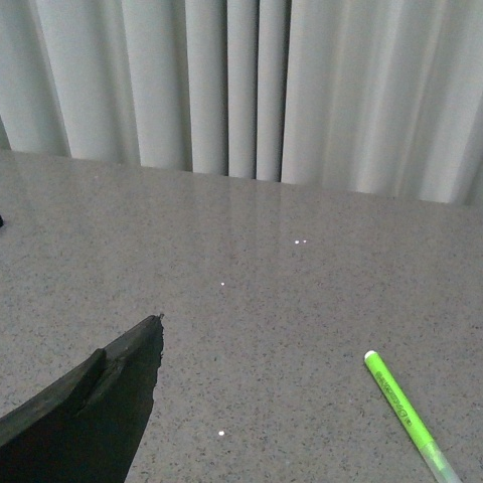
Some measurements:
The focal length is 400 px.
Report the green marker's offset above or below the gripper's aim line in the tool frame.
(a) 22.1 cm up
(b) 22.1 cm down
(b) 22.1 cm down
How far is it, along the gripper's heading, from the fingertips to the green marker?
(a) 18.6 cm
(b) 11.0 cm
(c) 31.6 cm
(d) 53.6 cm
(b) 11.0 cm
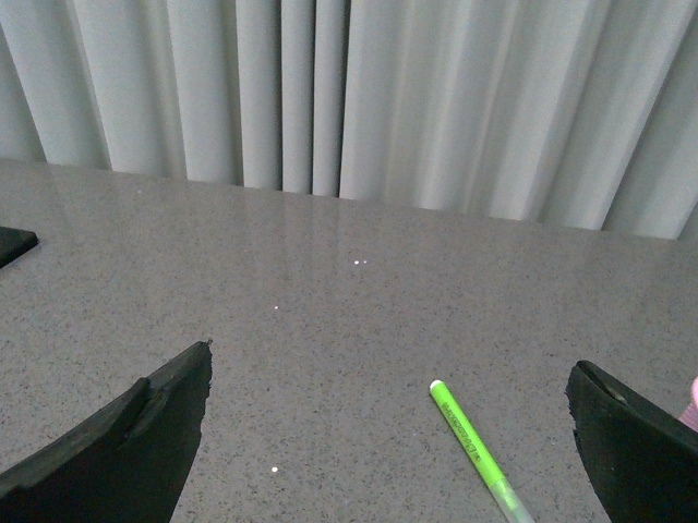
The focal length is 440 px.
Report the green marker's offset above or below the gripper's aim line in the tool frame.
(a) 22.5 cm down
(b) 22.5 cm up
(a) 22.5 cm down
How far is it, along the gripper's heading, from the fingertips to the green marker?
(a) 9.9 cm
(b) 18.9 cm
(a) 9.9 cm
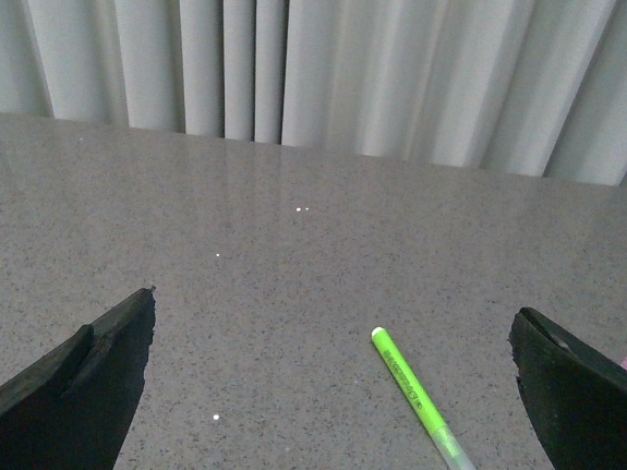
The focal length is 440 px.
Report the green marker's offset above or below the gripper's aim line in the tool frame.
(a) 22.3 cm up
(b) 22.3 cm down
(b) 22.3 cm down
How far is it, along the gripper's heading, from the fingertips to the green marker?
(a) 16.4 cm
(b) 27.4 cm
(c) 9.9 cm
(c) 9.9 cm
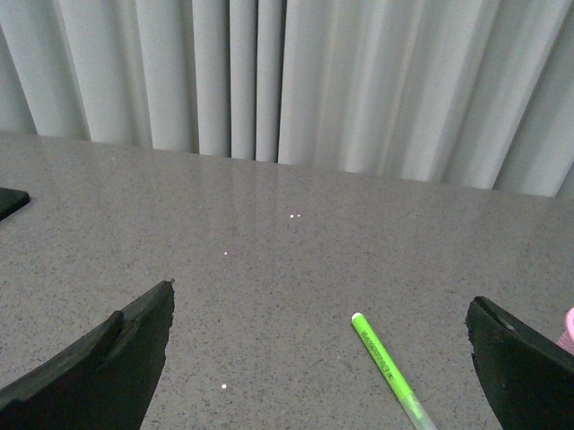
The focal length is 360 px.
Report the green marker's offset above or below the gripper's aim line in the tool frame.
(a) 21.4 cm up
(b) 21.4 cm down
(b) 21.4 cm down
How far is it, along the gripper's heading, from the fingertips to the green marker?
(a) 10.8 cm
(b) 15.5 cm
(b) 15.5 cm
